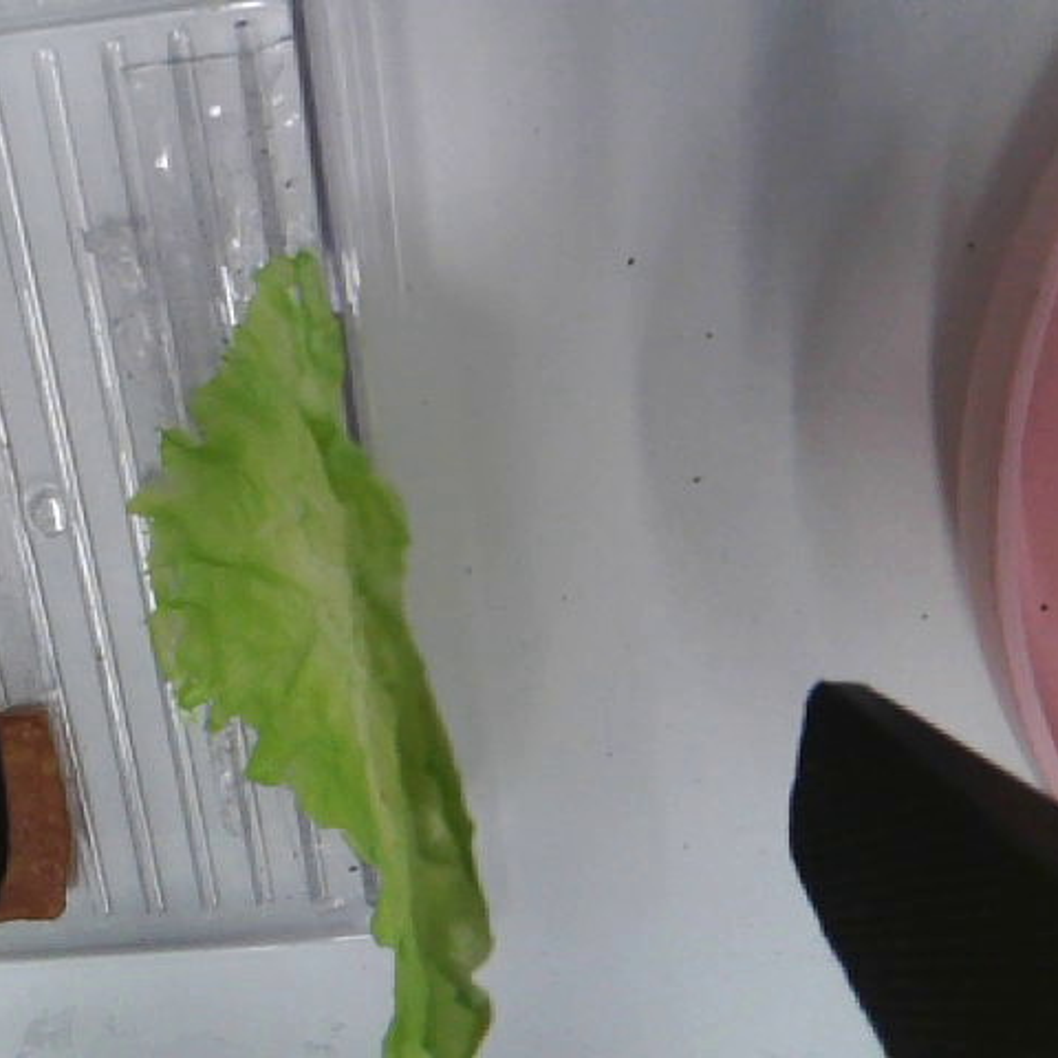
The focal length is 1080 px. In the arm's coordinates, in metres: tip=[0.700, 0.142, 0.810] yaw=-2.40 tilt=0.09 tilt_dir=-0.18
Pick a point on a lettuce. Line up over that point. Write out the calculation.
Lettuce: pixel (281, 633)
Spot straight below the gripper: (413, 530)
Gap right in the picture ≈ -0.021 m
Gap up in the picture ≈ -0.013 m
Picture right, in the arm's axes = (cos(yaw), sin(yaw)) = (cos(-2.40), sin(-2.40)) = (-0.737, -0.675)
Picture up, in the arm's axes = (-sin(yaw), cos(yaw)) = (0.675, -0.737)
Move = gap right × picture right + gap up × picture up = -0.021 × (-0.737, -0.675) + (-0.013) × (0.675, -0.737) = (0.007, 0.024) m
Goal = tip + move = (0.700, 0.142) + (0.007, 0.024) = (0.707, 0.166) m
Distance to move = √(0.007² + 0.024²) = 0.025 m
Lined up before moving (within 0.02 m)? 0.025 ≥ 0.02, so no
